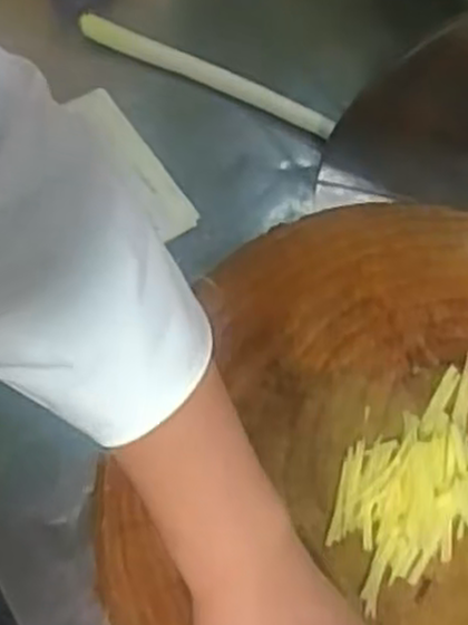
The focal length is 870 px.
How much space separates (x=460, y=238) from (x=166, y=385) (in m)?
0.305

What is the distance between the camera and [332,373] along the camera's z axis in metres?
0.574

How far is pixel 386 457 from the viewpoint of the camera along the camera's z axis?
539 millimetres

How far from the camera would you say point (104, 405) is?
38.6 cm

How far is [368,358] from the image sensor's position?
579 mm

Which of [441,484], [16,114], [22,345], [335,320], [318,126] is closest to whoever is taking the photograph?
[16,114]

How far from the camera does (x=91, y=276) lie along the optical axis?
0.367 metres

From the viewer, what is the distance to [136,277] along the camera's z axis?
0.372m

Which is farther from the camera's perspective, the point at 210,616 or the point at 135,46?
the point at 135,46

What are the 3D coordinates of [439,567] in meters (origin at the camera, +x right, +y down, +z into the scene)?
(0.122, 0.150, 0.521)

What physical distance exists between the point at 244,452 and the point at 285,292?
0.196 m

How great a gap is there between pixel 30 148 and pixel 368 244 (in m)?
0.322

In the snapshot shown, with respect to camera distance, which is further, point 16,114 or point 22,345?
point 22,345

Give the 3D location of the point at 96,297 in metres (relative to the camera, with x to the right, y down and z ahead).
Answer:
(-0.059, -0.007, 0.370)

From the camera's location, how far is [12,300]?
0.364 meters

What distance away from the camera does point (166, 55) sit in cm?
79.9

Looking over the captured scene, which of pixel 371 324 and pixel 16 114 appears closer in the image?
pixel 16 114

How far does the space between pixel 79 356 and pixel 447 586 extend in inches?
10.90

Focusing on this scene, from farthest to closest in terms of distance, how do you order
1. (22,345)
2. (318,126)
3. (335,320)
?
(318,126) > (335,320) > (22,345)

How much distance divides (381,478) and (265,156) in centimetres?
35.1

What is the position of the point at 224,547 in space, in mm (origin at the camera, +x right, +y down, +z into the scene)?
(-4, 107, 406)

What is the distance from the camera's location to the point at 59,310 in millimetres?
369

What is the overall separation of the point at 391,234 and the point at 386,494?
188mm
